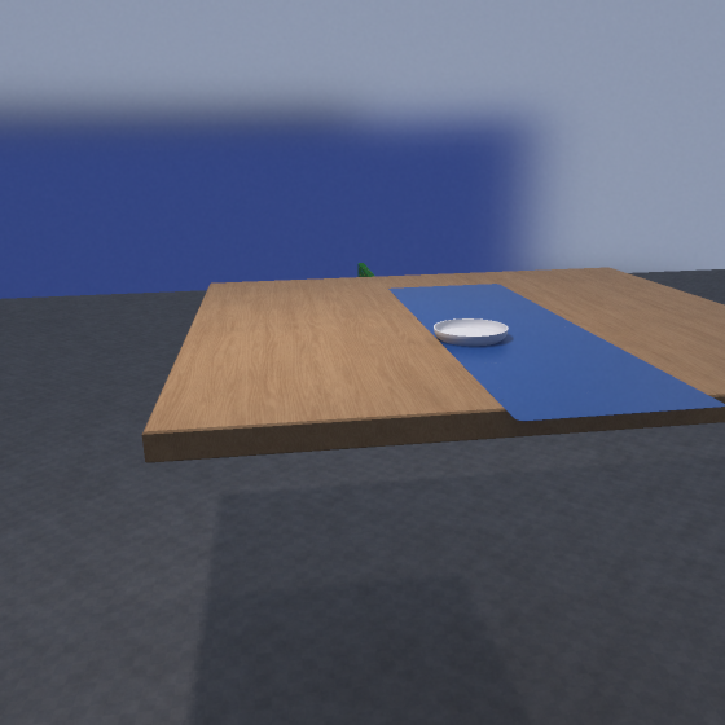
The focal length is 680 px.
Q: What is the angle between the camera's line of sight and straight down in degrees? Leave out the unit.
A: 73
